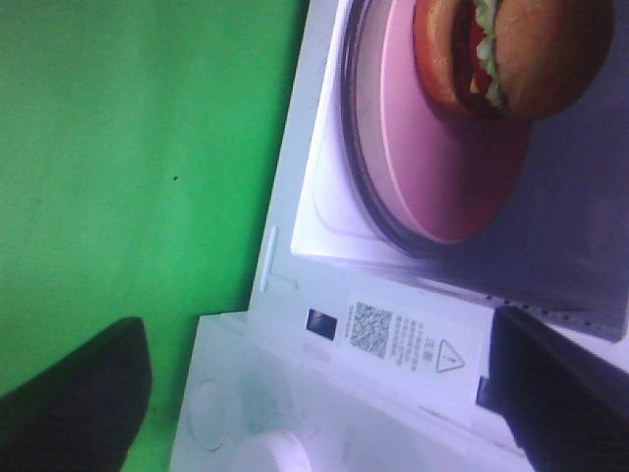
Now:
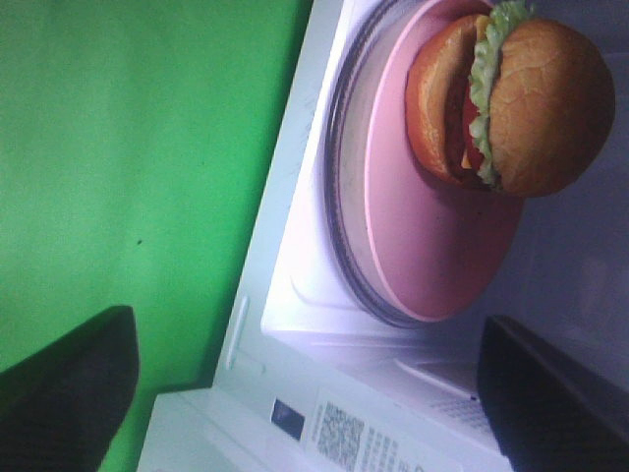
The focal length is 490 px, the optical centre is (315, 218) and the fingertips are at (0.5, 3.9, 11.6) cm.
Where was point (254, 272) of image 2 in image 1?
[280, 203]
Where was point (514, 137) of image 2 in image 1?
[519, 55]
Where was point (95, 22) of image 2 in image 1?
out of view
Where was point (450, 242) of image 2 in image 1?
[460, 174]
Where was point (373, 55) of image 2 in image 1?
out of view
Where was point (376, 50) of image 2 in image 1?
out of view
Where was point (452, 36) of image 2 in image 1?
out of view
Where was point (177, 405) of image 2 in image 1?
[217, 325]
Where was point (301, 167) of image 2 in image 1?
[319, 101]
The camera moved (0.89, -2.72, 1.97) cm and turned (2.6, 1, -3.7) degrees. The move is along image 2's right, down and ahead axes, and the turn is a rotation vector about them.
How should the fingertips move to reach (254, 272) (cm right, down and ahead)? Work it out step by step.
Same point in image 1: (280, 203)
Lens distortion: small
Without the rotation = (280, 203) rotated by (-2.6, -1, 3.7) degrees = (272, 223)
Shift in y = 223 − 272 = -49 px
Pixels from centre = 223 − 218 = 5 px
Depth = (focal length × move down − pixels from centre × move ahead) ÷ shift = (490 × (-2.72) − 5 × 1.97) ÷ (-49) = (-1332.8 − 9.85) ÷ (-49) = -1342.65 ÷ (-49) = 27.4 cm
Right of the camera = (x − centre x) × depth ÷ focal length = (254 − 315) × 27.4 ÷ 490 = -3.4 cm
Down from the camera = (y − centre y) × depth ÷ focal length = (272 − 218) × 27.4 ÷ 490 = 3.0 cm
From the fingertips = (right, down, depth) − fingertips = (-3.4, 3.0, 27.4) − (0.5, 3.9, 11.6) = (-3.9, -0.9, 15.8) cm
If I closed now, would that point be between the fingertips? no
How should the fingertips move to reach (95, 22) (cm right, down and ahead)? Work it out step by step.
Same point in image 1: out of view, so can't triangulate
Depth by eye ≈ 22.0 cm
Right of the camera ≈ -9.7 cm
Down from the camera ≈ -8.7 cm
From the fingertips = (right, down, depth) − fingertips = (-9.7, -8.7, 22.0) − (0.5, 3.9, 11.6) = (-10.2, -12.6, 10.4) cm
If I closed now, would that point be between the fingertips? no
